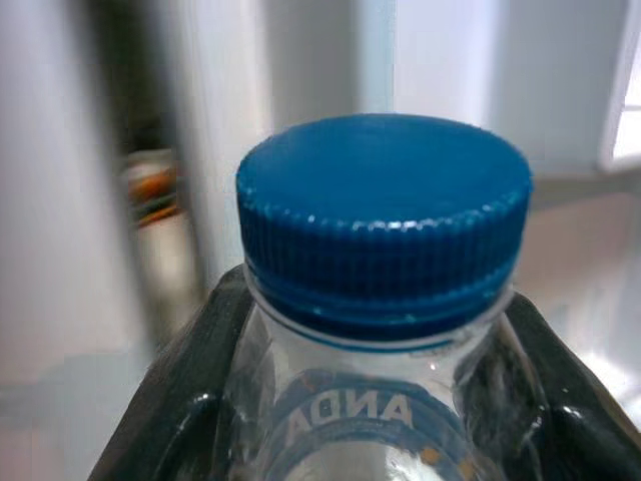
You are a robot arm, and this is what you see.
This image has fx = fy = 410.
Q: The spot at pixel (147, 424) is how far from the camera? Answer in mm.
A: Around 58 mm.
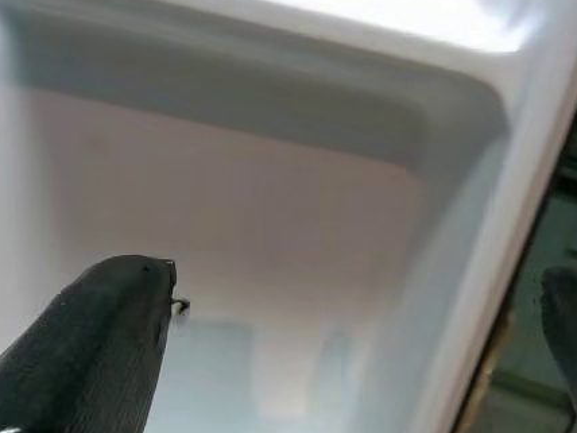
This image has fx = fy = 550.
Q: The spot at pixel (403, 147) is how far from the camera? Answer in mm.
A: Around 222 mm.
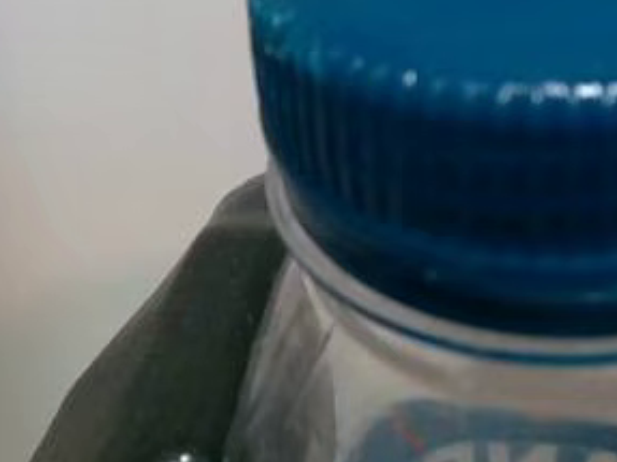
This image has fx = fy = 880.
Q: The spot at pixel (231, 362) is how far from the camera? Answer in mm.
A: Around 68 mm.
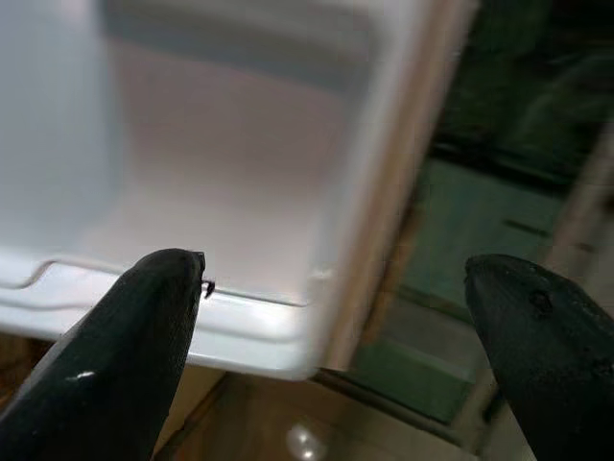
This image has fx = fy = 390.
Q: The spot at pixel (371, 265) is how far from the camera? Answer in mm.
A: Around 281 mm.
